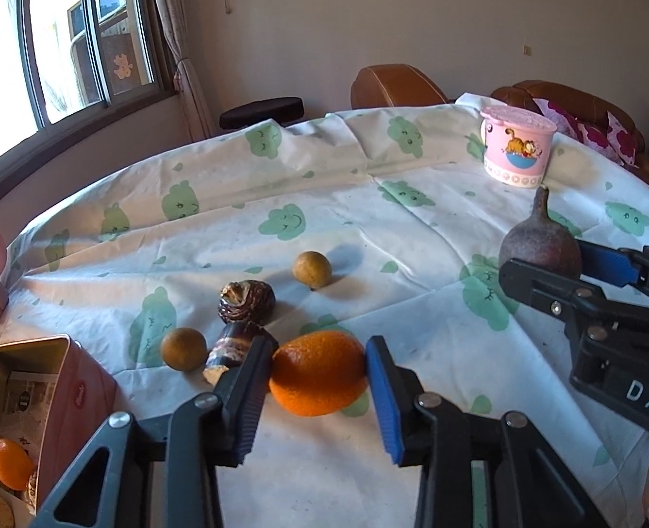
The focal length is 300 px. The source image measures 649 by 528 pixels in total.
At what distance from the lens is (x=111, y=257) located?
25.6 centimetres

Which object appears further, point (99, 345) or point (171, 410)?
point (99, 345)

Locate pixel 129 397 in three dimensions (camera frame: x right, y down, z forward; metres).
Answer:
(-0.121, 0.083, 0.142)

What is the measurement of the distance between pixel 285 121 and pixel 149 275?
1.875 metres

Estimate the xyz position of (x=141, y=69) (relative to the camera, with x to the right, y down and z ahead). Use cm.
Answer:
(-128.8, -139.0, 147.3)

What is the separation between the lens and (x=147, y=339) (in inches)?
6.99

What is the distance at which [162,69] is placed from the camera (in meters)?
1.579

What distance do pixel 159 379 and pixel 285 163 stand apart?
0.841 ft

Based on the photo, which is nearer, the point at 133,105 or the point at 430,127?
the point at 430,127

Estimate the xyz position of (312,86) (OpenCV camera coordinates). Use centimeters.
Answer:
(-9.0, -140.8, 205.5)

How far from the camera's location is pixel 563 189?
11.08 inches

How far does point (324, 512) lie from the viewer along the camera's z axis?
0.096 metres

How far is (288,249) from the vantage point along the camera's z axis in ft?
0.786

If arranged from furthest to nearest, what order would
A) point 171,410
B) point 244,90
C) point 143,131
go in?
point 244,90, point 143,131, point 171,410

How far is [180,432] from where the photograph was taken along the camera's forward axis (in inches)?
2.32

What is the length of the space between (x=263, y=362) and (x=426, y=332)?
10.4 centimetres

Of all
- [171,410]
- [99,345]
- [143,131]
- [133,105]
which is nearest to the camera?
[171,410]

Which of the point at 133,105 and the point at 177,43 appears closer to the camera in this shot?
the point at 133,105

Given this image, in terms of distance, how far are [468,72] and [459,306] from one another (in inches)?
101.86

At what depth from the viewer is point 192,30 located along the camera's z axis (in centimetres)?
164.8

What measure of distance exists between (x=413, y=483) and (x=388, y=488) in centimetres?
1.2

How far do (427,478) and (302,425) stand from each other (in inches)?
3.70

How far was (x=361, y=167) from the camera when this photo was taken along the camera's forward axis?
33.1 cm
